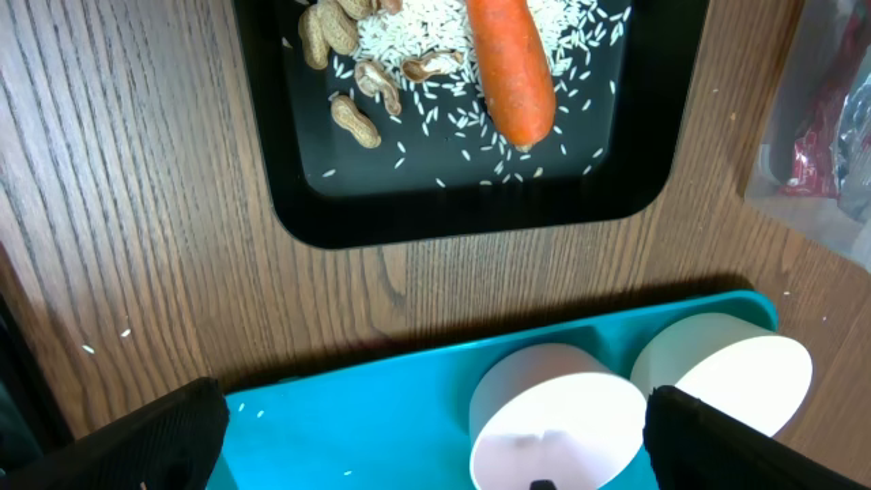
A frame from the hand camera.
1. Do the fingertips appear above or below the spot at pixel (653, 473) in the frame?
above
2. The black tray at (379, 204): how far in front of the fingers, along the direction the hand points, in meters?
0.145 meters
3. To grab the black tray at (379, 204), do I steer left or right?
left
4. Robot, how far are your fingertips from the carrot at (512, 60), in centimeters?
14.9 centimeters
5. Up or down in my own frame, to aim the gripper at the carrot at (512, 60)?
up
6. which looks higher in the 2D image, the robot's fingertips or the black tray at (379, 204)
the black tray at (379, 204)
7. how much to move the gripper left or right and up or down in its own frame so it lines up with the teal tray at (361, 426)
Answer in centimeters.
left 5.1 centimeters, down 17.1 centimeters
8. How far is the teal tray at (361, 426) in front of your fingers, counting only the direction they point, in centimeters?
14.6 centimeters
